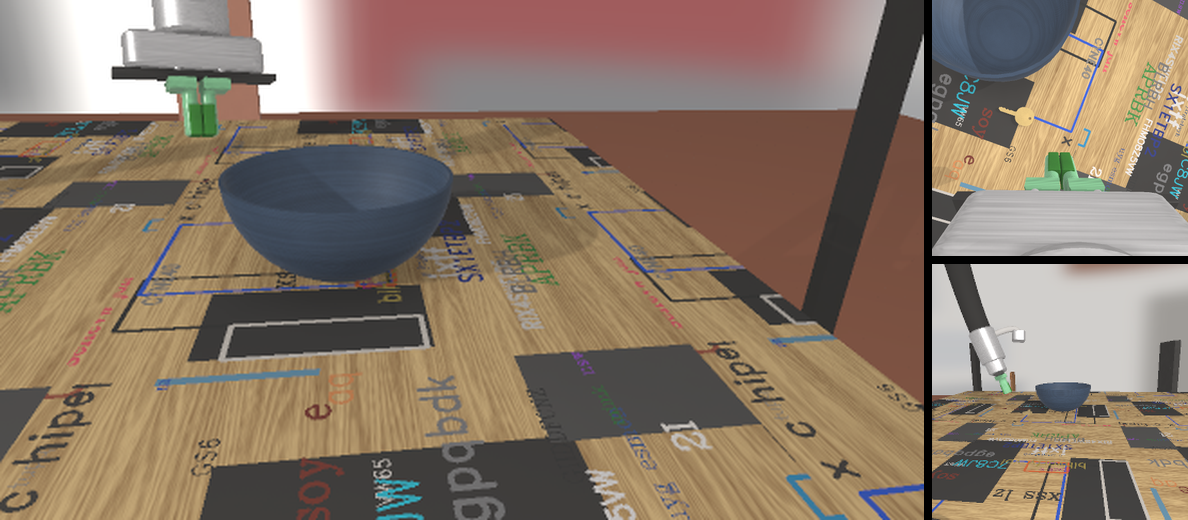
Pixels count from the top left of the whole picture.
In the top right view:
1. What's the distance to the key from the camera position? Roughly is fine. Reply in plain English.
The camera is separated from the key by 18 centimeters.
2. Measured only along the gripper's pointing direction, how far away from the fingertips is the bowl? Roughly is fine. Reply in plain English.
Only counting the approach direction, the bowl is forward of the fingertip plane by 11 centimeters.
3. how do i move the hand so it points straight at the bowl, left/right and up/down
Roughly is fine. Reply in plain English.
The lateral and vertical move bringing the gripper in line with the bowl is 9 centimeters left and 15 centimeters up.
4. Relative to my gripper, is the key on the left or the right? Reply in plain English.
To bring the tool in line with the key, nudge it left.
